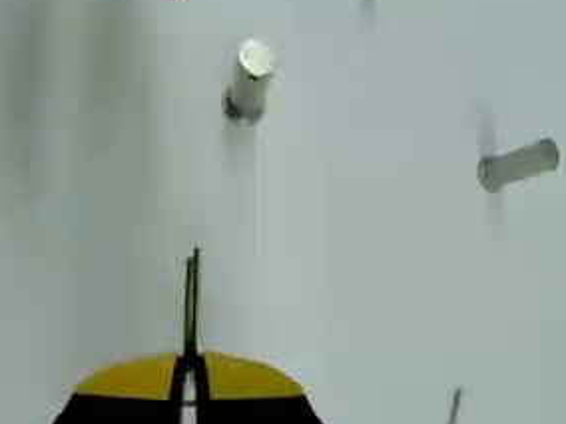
- the spot at <222, 10> depth (from camera): 25.4 centimeters
- the spot at <186, 233> depth estimate: 23.3 centimeters
- the spot at <144, 325> observed depth: 22.3 centimeters
- real distance the spot at <186, 233> to the spot at <361, 397>: 15.0 centimeters
- sensor-to-spot at <415, 192> distance: 26.8 centimeters
- the spot at <319, 106> depth from viewpoint: 26.0 centimeters
